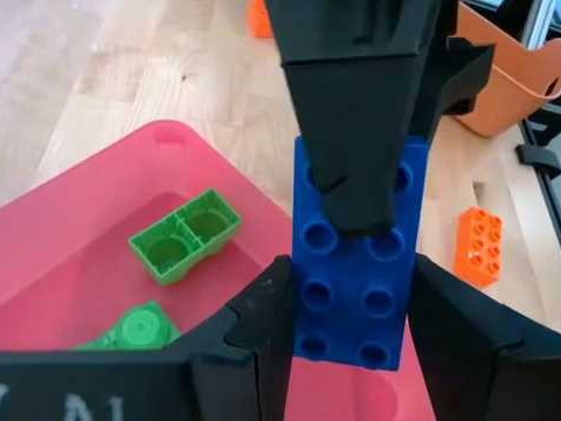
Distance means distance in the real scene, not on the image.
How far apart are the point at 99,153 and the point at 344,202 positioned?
0.617 ft

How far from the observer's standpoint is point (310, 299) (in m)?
0.101

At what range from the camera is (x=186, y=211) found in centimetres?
24.8

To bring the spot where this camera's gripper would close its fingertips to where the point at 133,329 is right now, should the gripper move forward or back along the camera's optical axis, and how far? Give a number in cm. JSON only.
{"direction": "forward", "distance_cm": 10.0}

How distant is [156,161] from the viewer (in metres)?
0.266

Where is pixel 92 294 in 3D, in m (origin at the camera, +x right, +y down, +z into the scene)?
(-0.118, 0.053, 0.249)

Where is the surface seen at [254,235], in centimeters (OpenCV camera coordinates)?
(-1.8, 1.8, 26.7)

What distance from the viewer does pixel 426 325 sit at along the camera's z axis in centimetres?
8.4

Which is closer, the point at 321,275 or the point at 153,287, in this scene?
the point at 321,275

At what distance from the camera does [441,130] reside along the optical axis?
399mm

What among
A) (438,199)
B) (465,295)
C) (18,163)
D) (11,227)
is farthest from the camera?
(438,199)

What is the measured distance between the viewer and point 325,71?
0.077 m

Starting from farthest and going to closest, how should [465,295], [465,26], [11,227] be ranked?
[465,26] > [11,227] > [465,295]

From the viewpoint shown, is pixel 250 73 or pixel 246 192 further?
pixel 250 73

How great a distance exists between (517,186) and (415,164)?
0.370 metres

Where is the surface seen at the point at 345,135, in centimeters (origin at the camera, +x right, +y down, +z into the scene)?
(1.4, -1.6, 7.8)

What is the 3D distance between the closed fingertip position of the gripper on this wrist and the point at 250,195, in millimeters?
142

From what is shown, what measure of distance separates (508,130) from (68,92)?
0.455m

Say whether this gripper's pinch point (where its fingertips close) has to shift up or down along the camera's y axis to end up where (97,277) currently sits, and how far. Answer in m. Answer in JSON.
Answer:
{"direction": "down", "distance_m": 0.023}

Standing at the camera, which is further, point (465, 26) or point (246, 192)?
point (465, 26)

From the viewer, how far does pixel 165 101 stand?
339 millimetres

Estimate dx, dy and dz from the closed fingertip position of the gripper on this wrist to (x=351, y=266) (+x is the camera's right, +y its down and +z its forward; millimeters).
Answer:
(-2, -6, -12)

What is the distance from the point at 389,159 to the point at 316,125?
0.017 metres

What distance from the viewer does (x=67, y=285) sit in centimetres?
24.9

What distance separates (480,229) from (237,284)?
0.213 m

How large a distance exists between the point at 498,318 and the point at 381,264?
33mm

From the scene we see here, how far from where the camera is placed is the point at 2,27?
0.340m
